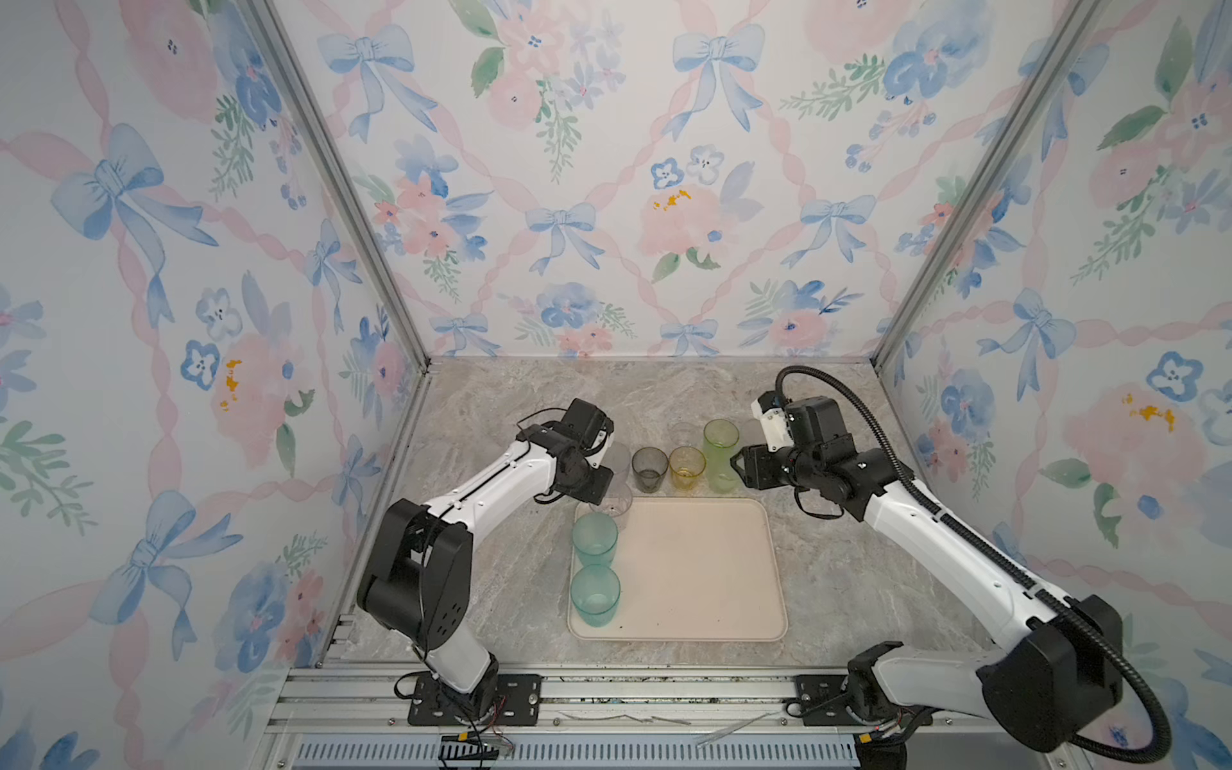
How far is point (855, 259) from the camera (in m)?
1.072
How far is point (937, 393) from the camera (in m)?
1.068
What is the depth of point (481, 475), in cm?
55.5
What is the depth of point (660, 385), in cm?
120.1
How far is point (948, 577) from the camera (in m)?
0.488
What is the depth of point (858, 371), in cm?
123.5
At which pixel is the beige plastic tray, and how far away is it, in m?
(690, 570), 0.903 m
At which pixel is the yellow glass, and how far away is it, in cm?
(685, 467), 101.4 cm
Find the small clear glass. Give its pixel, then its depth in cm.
(685, 434), 107.7 cm
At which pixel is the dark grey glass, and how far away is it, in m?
(650, 464), 1.016 m
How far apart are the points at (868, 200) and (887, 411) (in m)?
0.487
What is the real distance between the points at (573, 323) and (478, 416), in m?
0.326
